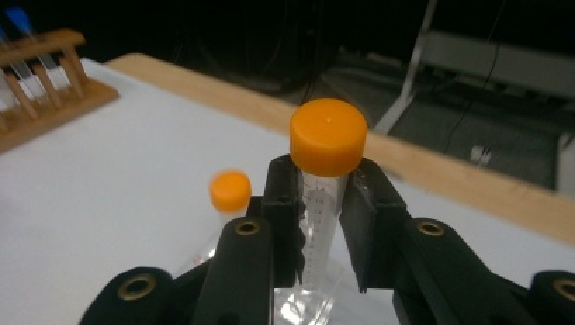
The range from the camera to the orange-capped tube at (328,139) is 6.7 centimeters.
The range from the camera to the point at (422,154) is 38.8 centimeters.
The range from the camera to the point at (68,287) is 23.3 centimeters.
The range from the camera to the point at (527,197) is 33.2 centimeters.
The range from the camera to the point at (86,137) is 37.4 centimeters.
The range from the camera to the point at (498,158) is 128.6 centimeters.
